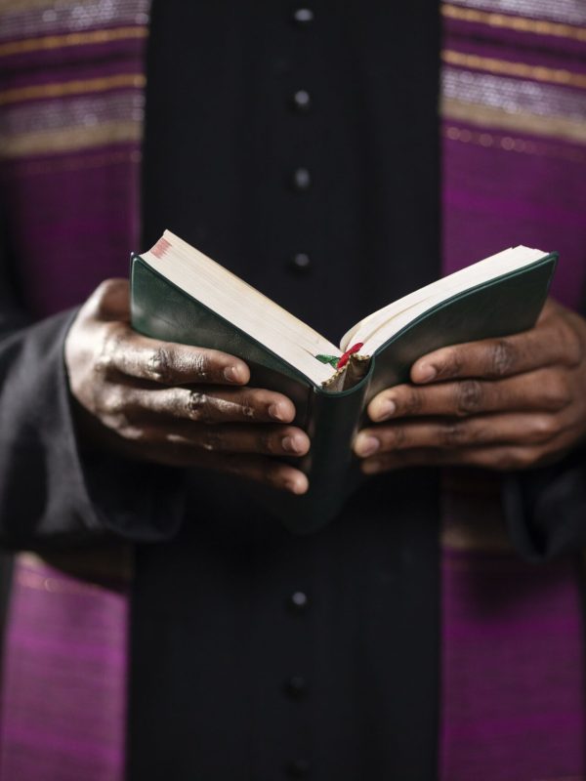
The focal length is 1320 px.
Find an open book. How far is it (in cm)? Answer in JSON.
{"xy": [318, 362], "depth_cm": 63.8}
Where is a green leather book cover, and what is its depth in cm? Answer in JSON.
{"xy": [324, 403], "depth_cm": 63.0}
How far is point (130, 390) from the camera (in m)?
0.719
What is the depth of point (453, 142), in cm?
84.6
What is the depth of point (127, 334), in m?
0.707
